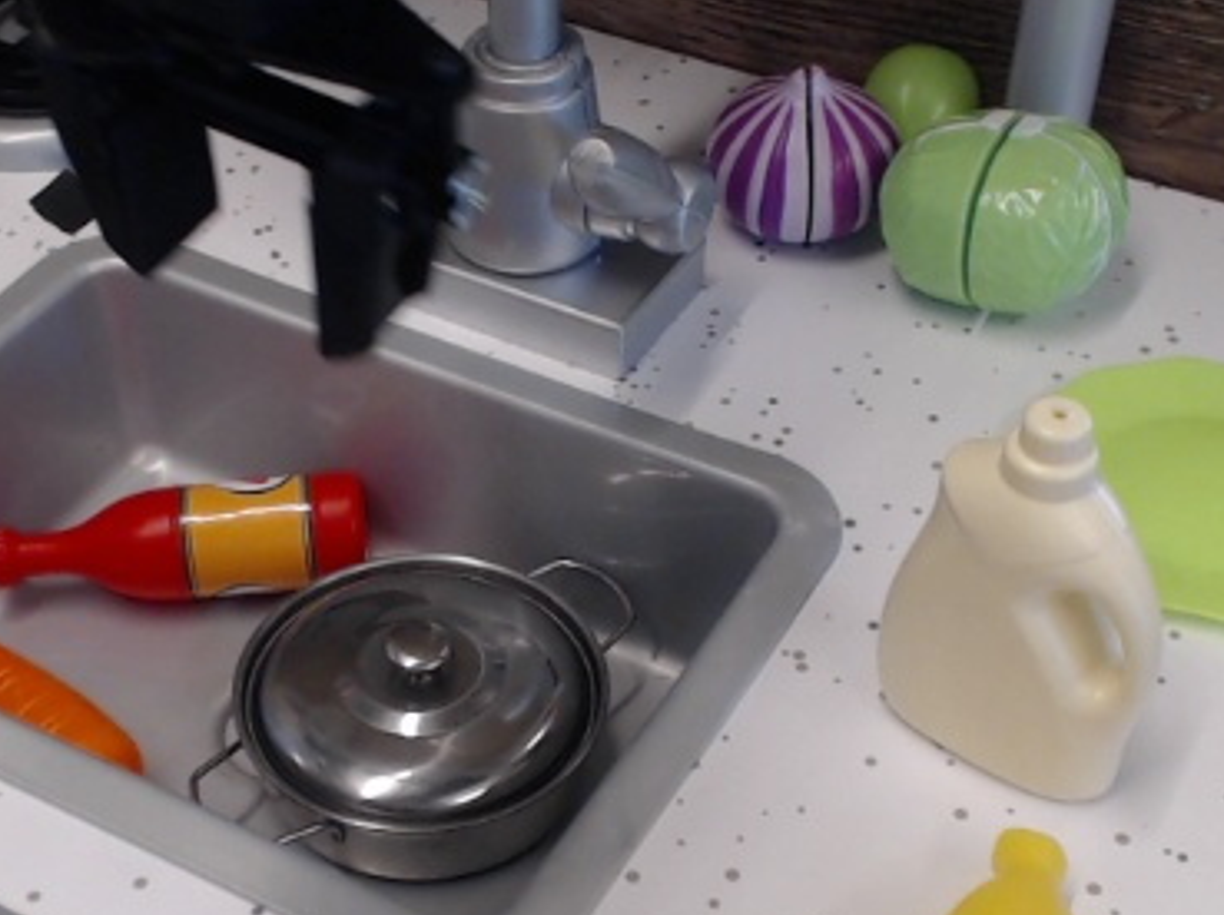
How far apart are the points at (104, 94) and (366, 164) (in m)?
0.062
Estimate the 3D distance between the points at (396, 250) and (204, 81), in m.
0.048
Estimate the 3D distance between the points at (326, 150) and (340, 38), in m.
0.020
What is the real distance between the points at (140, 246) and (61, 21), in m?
0.049
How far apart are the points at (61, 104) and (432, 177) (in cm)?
8.1
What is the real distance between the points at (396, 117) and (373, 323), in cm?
4.4
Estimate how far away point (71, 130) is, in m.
0.390
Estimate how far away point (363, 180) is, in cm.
35.6
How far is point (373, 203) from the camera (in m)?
0.361
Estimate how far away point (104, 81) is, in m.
0.381
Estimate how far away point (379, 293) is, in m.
0.395
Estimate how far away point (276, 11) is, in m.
0.354
